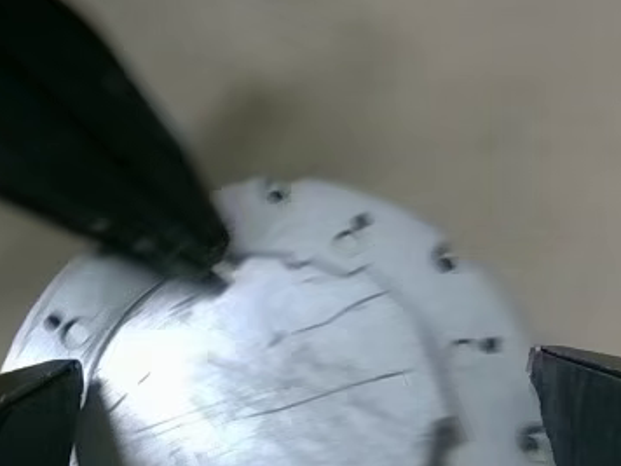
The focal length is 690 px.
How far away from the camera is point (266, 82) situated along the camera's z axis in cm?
17.5

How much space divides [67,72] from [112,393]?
0.050 metres

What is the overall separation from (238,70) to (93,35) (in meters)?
0.073

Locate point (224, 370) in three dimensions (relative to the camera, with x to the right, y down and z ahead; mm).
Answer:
(-13, 22, 106)

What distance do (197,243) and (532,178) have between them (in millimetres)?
92

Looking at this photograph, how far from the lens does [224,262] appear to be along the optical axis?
0.114 meters

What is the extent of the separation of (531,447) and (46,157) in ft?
0.266

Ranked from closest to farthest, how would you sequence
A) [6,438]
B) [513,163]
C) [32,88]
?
[6,438]
[32,88]
[513,163]

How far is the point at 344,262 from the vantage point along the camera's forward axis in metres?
0.113

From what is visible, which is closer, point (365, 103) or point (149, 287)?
point (149, 287)

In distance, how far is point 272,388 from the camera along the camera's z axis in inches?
4.14

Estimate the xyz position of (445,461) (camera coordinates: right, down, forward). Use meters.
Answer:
(0.020, 0.034, 0.100)

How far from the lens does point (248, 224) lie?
11.7cm

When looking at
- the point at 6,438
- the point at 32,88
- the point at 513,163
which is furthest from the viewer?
the point at 513,163

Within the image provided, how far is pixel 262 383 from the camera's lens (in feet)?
0.346

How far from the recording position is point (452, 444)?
0.333 feet

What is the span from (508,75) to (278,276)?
3.75 inches

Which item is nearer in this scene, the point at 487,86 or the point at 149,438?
the point at 149,438

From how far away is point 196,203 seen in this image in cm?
10.8

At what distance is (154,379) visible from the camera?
106 mm

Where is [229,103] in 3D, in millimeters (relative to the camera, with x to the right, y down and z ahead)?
(-20, -31, 172)
